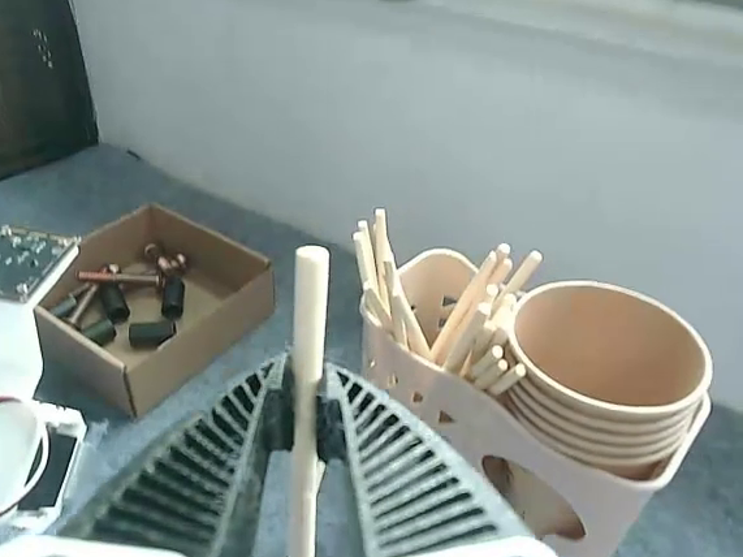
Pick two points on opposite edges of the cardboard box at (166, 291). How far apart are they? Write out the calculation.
Real span ~ 16.9 cm
Edge pixels: (97, 394), (209, 229)
Span in the image = sqrt((209 - 97)**2 + (394 - 229)**2) = 199 px
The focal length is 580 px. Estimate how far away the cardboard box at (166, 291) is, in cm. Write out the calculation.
Distance from the camera = focal length * real span / span in the image = 580 * 16.9 / 199 = 49.3 cm
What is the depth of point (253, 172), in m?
0.636
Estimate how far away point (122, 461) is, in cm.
38.9
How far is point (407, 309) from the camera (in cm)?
26.7
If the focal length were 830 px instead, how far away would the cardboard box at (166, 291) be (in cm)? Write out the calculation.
Distance from the camera = focal length * real span / span in the image = 830 * 16.9 / 199 = 70.5 cm
